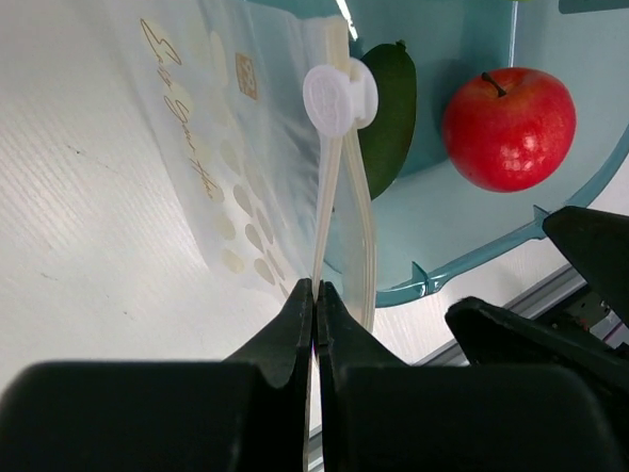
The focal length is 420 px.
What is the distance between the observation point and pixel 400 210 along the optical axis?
321 mm

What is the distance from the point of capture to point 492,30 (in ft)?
0.928

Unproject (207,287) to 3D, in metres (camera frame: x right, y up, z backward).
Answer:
(-0.073, -0.035, -0.286)

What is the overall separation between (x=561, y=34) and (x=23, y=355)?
408mm

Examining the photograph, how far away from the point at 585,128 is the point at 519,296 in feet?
0.701

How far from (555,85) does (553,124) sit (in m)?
0.025

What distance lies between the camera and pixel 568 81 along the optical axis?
28.8cm

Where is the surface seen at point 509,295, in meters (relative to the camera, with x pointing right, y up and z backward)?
(0.204, -0.063, -0.429)

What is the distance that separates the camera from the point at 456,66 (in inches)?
11.22

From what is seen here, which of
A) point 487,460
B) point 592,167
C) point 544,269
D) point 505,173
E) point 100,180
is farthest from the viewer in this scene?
point 544,269

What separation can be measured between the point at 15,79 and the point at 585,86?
33.7cm

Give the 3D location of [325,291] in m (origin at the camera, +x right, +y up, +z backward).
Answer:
(0.003, -0.017, -0.128)

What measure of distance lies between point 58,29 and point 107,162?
0.066 m

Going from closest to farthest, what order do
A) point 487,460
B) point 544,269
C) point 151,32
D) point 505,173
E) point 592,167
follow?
point 487,460, point 151,32, point 505,173, point 592,167, point 544,269

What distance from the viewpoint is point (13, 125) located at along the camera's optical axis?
205 millimetres

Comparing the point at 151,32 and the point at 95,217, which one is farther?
the point at 95,217

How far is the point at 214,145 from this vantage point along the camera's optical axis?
0.778 feet

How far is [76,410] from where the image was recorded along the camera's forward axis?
0.031 meters

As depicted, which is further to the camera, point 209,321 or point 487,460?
point 209,321

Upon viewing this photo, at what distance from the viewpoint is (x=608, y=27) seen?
9.74 inches

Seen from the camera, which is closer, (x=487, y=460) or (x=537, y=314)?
(x=487, y=460)

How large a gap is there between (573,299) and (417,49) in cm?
35.2

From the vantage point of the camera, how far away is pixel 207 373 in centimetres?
3.3
